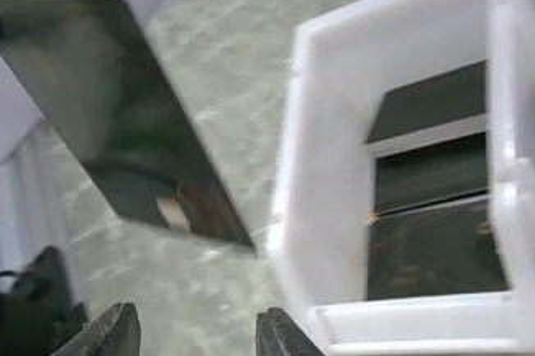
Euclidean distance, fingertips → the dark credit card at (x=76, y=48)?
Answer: The distance separating the dark credit card at (x=76, y=48) from the fingertips is 6.8 cm.
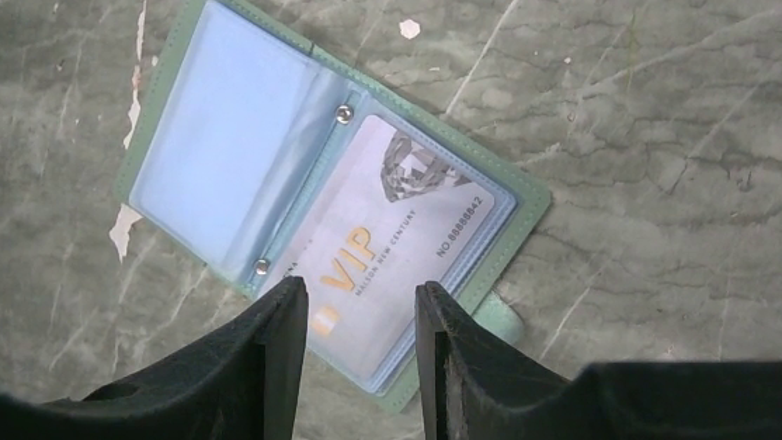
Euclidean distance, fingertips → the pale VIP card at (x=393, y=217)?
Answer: The distance separating the pale VIP card at (x=393, y=217) from the fingertips is 5.4 cm.
